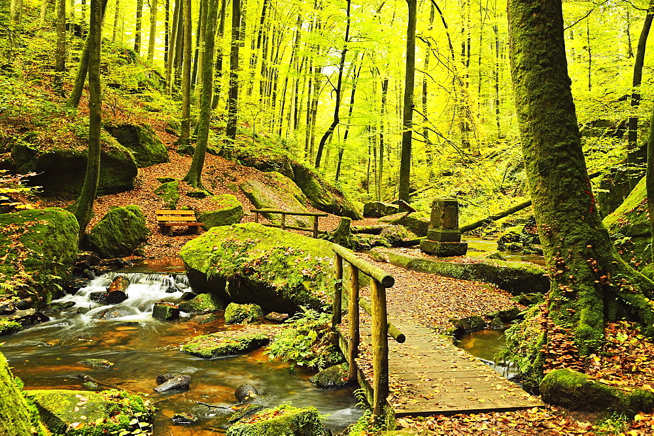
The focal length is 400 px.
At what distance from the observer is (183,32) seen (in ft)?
82.6

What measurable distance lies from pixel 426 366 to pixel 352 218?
54.9 ft

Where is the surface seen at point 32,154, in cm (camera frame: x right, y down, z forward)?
(-959, -205, 1305)

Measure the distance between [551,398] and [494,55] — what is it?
29.3 meters

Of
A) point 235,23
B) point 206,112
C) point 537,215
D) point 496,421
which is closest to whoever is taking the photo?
point 496,421

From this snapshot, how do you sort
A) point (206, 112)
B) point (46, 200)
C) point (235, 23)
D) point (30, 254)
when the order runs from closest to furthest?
point (30, 254) < point (46, 200) < point (206, 112) < point (235, 23)

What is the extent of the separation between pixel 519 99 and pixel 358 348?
13.5 feet

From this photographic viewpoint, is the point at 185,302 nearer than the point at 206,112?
Yes

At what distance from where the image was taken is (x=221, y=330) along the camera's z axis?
8.20 metres

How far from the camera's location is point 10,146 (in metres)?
13.0

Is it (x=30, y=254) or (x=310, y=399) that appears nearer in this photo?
(x=310, y=399)

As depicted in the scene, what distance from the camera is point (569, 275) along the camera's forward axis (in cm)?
502

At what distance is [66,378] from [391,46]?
20517 mm

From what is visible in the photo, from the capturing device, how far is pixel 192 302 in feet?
31.9

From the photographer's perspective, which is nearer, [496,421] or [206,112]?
[496,421]

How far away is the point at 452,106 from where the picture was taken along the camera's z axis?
55.0 ft

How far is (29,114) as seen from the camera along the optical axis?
13914 mm

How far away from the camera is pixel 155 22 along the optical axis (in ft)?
76.2

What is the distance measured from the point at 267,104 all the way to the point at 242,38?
16.0ft

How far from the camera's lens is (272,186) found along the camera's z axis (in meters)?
20.3

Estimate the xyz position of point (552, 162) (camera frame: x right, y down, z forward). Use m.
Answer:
(2.96, -0.73, 5.26)

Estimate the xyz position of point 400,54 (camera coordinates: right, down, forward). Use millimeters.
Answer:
(4394, -9783, 23953)

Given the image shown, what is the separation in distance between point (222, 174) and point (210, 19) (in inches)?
271
